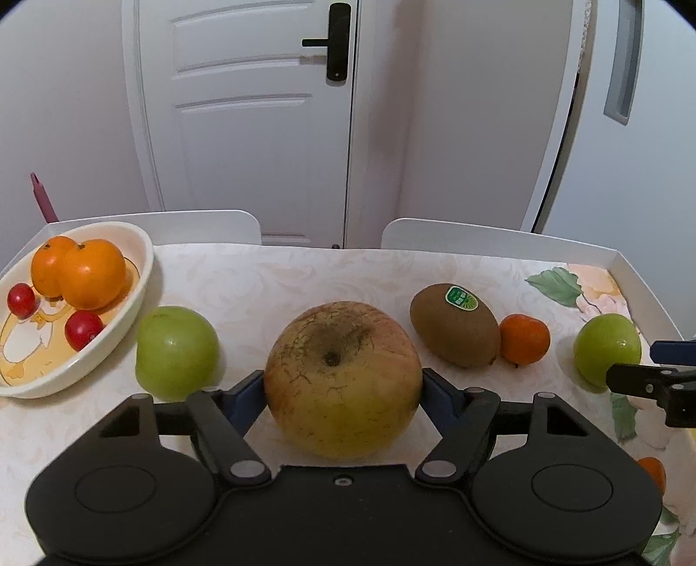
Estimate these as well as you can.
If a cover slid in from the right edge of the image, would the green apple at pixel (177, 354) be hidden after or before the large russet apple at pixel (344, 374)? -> After
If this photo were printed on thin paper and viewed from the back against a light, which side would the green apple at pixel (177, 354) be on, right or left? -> Right
